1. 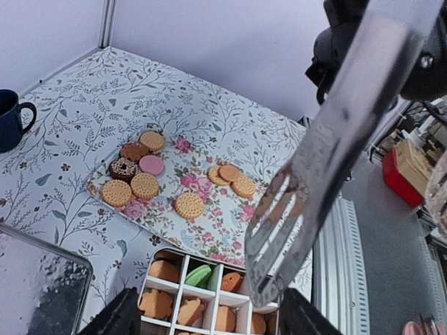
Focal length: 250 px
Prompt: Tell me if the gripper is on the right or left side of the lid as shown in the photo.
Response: right

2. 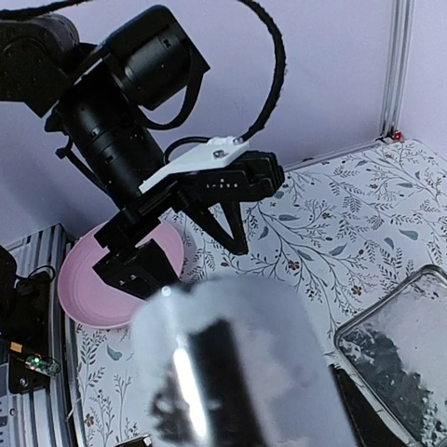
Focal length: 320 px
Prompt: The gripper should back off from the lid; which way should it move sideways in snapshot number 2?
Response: left

